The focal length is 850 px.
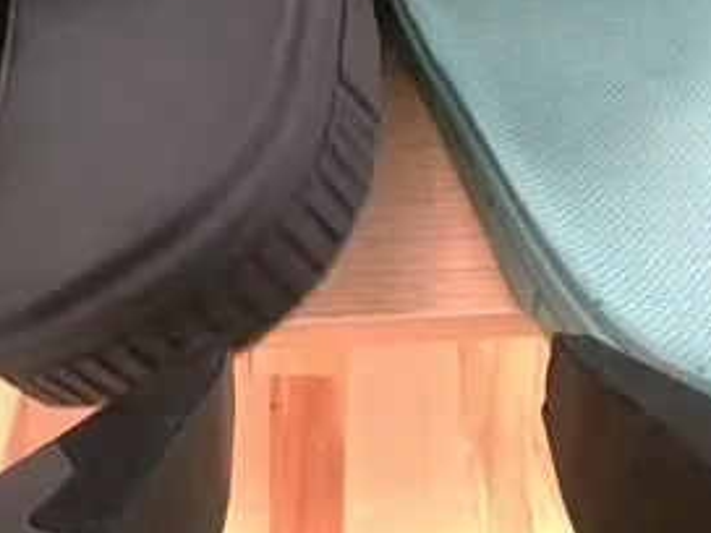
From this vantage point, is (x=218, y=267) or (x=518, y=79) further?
(x=518, y=79)

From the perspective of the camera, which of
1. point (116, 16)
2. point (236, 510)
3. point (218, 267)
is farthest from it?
point (236, 510)

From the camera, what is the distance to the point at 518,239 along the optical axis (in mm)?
176

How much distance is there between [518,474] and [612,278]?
0.18 metres

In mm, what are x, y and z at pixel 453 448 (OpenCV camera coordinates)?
(37, 69, 329)

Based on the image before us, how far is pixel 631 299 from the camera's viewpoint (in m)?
0.16

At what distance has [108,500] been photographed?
0.06 metres

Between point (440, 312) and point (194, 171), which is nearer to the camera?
point (194, 171)

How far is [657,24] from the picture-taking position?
0.20 m

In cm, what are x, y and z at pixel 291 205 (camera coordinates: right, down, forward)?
(-1.2, -1.1, 15.1)

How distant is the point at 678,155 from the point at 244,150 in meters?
0.09

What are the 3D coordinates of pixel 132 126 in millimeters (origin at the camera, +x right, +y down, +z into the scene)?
(-44, -28, 164)

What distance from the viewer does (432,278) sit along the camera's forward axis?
0.638 ft

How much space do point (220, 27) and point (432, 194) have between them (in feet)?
0.22

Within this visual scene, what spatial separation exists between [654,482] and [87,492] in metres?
0.05

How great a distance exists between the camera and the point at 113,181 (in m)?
0.16

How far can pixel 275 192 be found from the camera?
0.15 meters

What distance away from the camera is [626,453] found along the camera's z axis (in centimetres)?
8.5

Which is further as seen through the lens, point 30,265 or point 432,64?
point 432,64

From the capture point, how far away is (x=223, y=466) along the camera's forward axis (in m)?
0.10

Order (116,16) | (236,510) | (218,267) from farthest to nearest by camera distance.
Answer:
(236,510)
(116,16)
(218,267)

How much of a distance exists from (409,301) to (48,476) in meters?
0.13
